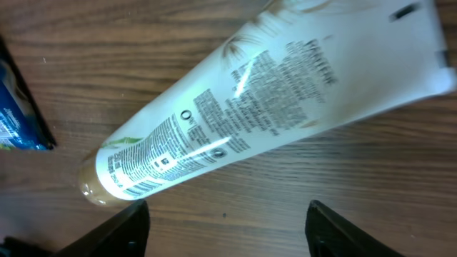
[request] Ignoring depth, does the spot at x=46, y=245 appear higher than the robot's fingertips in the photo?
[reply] no
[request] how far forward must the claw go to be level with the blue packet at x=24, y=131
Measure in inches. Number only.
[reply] 4.3
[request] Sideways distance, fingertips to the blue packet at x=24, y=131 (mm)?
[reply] 179 left
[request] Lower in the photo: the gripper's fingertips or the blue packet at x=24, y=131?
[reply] the gripper's fingertips
